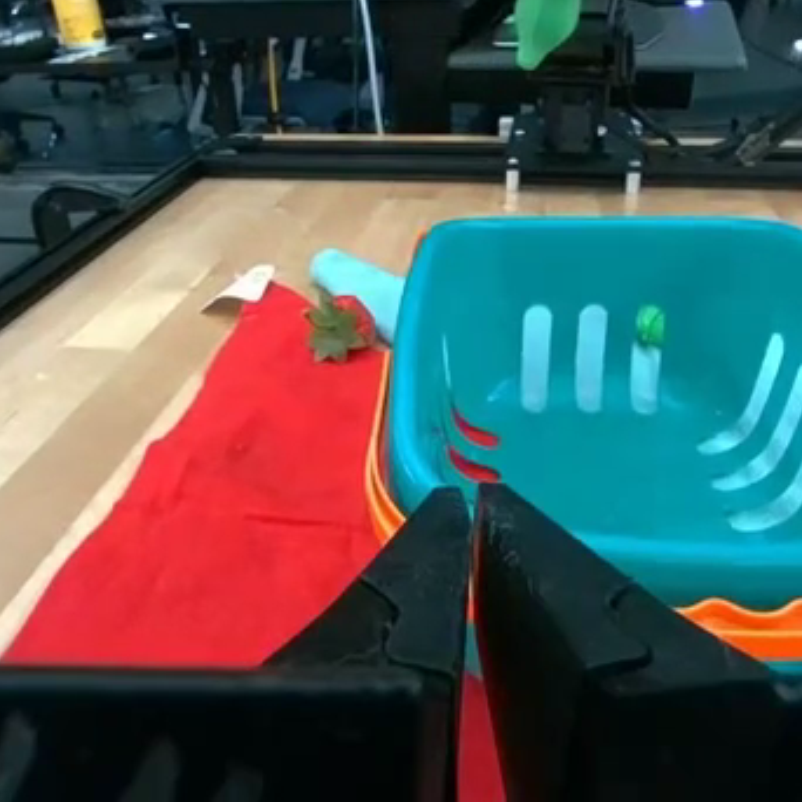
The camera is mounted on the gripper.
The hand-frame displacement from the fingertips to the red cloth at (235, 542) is 75mm to the left, 103mm down and 162mm forward.
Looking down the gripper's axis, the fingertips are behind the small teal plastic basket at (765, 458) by 191mm.
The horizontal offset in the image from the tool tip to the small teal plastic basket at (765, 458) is 141mm to the right.
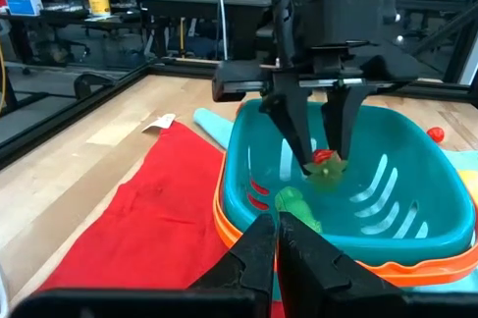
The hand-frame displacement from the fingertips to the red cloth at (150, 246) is 93mm to the left, 98mm down and 139mm forward.
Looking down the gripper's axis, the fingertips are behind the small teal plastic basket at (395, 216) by 162mm.
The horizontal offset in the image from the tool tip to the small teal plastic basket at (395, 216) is 125mm to the right.
